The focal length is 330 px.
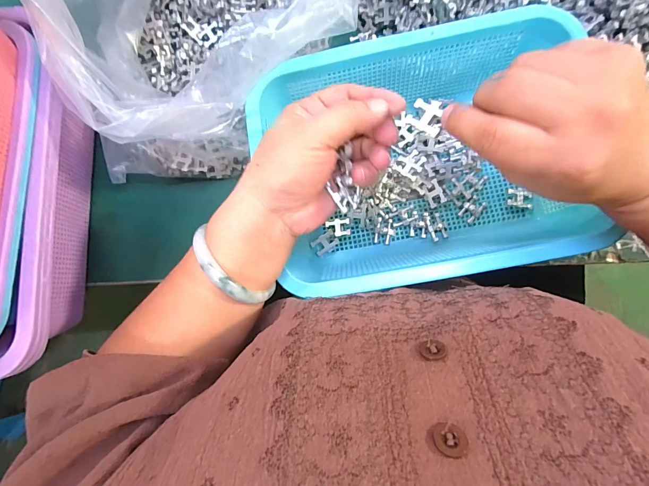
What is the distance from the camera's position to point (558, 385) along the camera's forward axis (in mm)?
140

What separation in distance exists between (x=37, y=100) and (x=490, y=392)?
0.369m

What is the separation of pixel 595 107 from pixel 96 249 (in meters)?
0.412

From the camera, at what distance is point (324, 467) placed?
12.2 centimetres

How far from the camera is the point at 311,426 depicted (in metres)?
0.133

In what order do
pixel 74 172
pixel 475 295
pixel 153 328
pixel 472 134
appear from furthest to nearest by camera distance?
1. pixel 74 172
2. pixel 153 328
3. pixel 475 295
4. pixel 472 134

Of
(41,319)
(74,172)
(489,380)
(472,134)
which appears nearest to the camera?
(489,380)

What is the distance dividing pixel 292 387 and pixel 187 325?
0.345 ft

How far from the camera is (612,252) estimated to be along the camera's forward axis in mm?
301

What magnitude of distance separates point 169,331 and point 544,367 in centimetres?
21.2

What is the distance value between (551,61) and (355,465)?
200mm

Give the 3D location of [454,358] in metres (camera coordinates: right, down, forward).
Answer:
(0.060, 0.053, 0.153)

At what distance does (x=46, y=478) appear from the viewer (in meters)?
0.158

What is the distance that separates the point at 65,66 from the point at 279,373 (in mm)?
275

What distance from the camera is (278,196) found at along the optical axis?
0.200 metres

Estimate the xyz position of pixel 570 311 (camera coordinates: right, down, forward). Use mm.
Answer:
(123, 34, 167)

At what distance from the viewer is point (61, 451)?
0.164 metres

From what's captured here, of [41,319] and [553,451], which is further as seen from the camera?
[41,319]

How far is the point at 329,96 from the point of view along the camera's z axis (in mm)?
220

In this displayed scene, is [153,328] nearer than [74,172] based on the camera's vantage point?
Yes

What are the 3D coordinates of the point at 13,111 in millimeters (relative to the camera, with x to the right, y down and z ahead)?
(-241, -102, 258)

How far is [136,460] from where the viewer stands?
0.151m

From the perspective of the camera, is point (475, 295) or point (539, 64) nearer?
point (539, 64)
